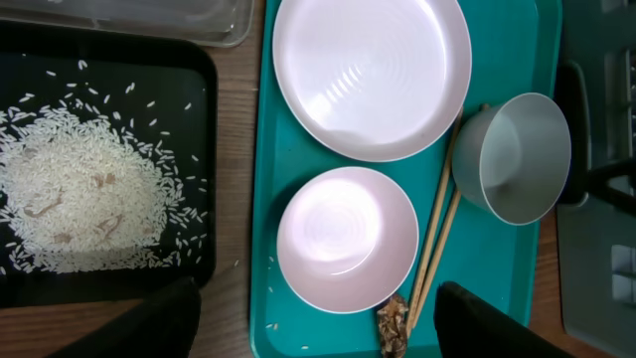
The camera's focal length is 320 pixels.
As seen in the photo, from the teal tray @ (489, 258) the gripper is off to the left.
Left/right direction to push the black tray @ (166, 65) to the teal tray @ (489, 258): right.
To reach the big white plate @ (372, 55), the black tray @ (166, 65) would have to move horizontally in the image, toward the right.
Along the image's vertical axis, the teal tray @ (489, 258) is displaced from the big white plate @ (372, 55) in this direction: down.
